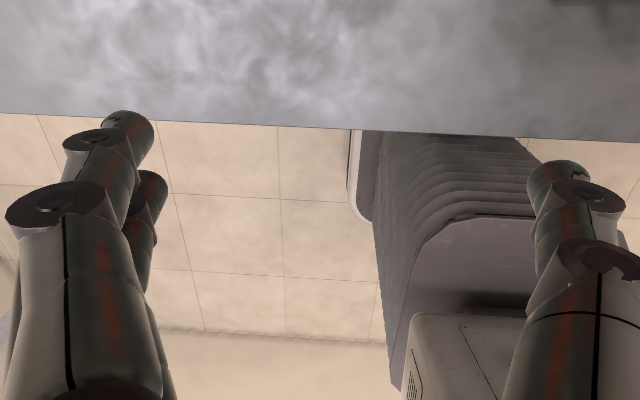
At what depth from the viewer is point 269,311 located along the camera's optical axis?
1853mm

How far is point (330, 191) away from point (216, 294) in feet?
2.820

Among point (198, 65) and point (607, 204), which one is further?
point (198, 65)

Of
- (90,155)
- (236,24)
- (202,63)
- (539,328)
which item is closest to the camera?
(539,328)

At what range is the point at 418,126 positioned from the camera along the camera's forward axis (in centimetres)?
47.1

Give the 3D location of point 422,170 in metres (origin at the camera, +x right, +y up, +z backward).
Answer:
(0.196, 0.056, -0.675)

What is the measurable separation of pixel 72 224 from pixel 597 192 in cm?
13.0

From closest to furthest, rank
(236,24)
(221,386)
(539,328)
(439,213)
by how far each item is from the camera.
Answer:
(539,328) → (236,24) → (439,213) → (221,386)

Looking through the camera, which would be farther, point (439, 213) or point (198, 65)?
point (439, 213)

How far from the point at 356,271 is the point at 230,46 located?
4.479 feet

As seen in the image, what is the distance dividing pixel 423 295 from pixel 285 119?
1.167ft

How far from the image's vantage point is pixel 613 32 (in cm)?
39.8

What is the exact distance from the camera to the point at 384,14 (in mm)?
401

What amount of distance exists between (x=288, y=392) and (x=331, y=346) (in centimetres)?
33.1

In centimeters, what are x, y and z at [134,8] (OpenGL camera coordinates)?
(-21.7, 22.4, -41.2)

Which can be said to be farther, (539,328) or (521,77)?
(521,77)

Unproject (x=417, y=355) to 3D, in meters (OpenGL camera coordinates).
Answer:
(0.119, -0.190, -0.432)

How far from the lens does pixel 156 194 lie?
0.413ft

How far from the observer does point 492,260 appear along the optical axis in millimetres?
529

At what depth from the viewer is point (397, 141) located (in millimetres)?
853

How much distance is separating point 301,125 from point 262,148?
0.880 metres

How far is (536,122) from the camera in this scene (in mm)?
459

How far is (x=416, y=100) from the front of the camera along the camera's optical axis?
452 mm
